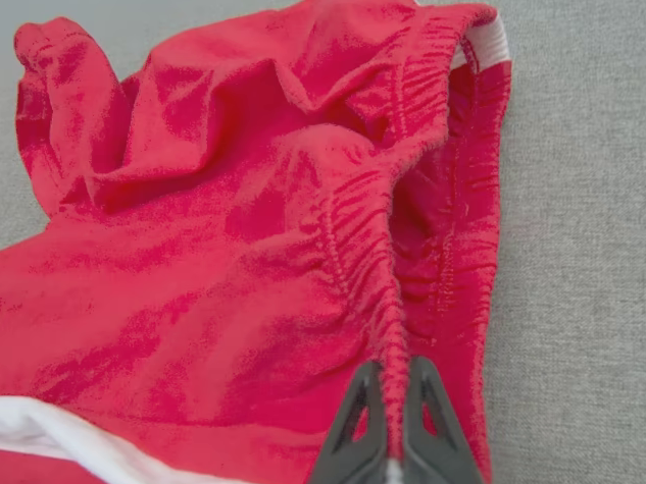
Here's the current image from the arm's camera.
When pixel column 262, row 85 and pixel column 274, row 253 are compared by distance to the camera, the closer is pixel column 274, row 253.
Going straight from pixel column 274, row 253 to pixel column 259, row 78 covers 9 centimetres.
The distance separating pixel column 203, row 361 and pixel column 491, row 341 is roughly 9 centimetres.
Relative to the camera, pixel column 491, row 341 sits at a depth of 15 centimetres.
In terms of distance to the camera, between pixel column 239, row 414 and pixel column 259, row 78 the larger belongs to pixel column 259, row 78.
